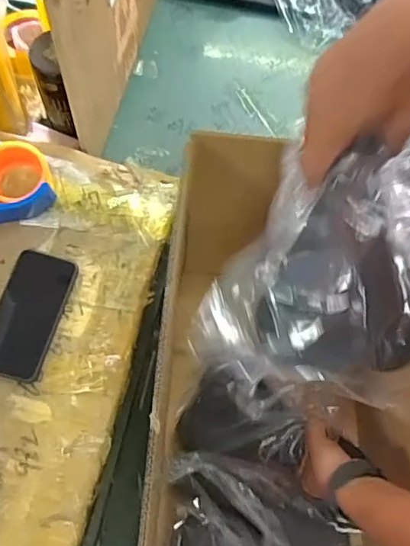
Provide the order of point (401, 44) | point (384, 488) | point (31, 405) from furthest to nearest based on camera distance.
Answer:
point (31, 405) > point (384, 488) > point (401, 44)

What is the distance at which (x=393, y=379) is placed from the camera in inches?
19.82

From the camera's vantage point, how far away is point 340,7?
3.234 feet

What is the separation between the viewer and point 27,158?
69.5 centimetres

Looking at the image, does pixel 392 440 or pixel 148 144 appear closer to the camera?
pixel 392 440

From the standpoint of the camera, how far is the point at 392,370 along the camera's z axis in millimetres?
503

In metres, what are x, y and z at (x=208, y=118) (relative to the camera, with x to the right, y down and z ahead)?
(0.005, -0.265, 0.904)

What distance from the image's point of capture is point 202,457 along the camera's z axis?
68.9cm

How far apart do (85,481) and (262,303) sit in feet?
0.967

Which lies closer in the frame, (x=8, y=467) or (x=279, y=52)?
(x=8, y=467)

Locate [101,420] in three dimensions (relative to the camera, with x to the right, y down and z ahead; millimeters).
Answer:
(-121, 173, 588)

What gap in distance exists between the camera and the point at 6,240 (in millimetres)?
687

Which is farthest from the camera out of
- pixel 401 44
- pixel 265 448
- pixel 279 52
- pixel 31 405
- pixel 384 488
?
pixel 279 52

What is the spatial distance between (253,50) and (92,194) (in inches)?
18.46

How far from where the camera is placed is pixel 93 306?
0.652 metres

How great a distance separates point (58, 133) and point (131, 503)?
933 mm

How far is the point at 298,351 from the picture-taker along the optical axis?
0.454m

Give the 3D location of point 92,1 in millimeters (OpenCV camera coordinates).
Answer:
(-145, -344, 669)

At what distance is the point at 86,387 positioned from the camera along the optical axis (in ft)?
1.982

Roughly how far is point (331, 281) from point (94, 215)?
368mm

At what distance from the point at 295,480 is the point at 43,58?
0.679 metres

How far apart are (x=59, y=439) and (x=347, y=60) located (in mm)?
484

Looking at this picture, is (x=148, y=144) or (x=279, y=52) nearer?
(x=148, y=144)
